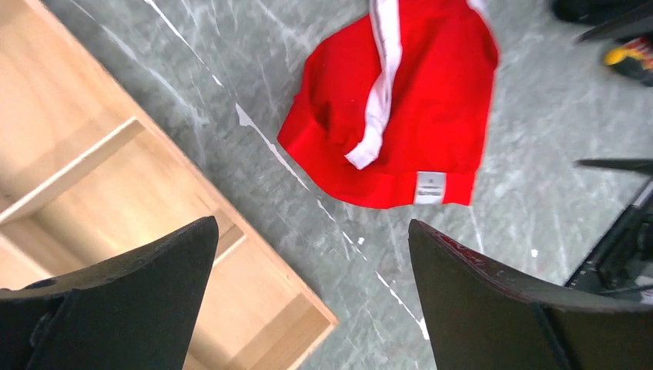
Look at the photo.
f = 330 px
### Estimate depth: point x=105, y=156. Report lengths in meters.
0.247 m

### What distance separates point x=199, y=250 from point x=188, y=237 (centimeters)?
1.1 cm

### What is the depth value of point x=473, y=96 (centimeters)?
35.0 cm

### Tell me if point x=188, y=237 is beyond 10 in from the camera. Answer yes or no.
no

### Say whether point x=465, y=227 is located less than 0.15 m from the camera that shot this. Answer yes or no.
no

